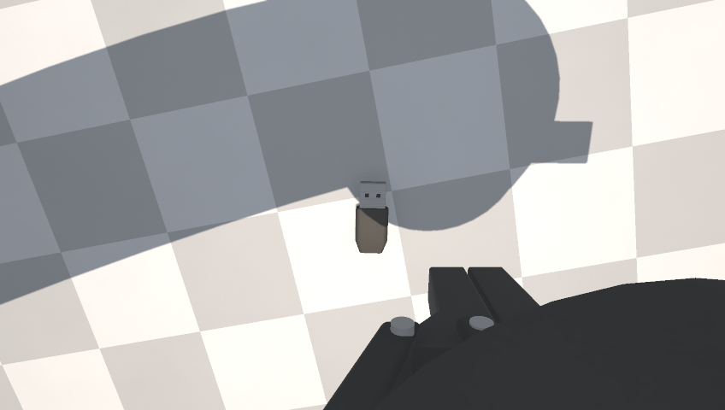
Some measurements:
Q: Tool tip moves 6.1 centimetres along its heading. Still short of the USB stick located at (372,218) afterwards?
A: yes
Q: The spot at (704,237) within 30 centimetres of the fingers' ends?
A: yes
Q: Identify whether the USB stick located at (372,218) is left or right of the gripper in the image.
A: left
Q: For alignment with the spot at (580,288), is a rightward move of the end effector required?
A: yes
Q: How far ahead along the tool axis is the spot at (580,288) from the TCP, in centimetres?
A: approximately 9.6 centimetres
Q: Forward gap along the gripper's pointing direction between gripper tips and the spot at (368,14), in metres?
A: approximately 0.100 metres
